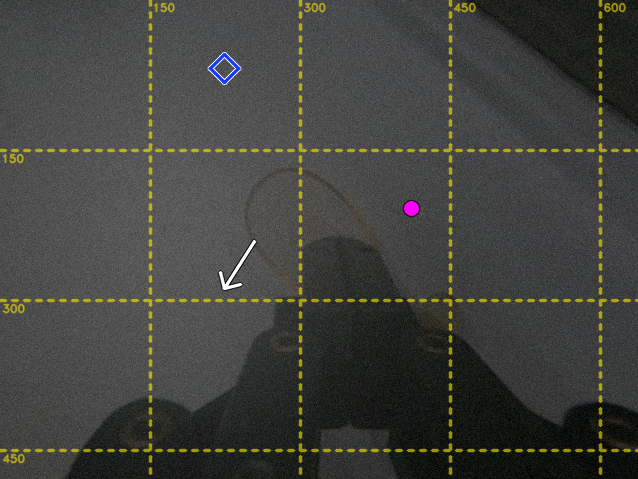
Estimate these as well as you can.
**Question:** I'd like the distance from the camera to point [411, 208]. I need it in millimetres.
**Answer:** 130

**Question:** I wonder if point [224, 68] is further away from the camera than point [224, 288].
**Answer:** Yep.

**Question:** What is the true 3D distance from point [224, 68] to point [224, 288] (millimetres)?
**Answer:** 85

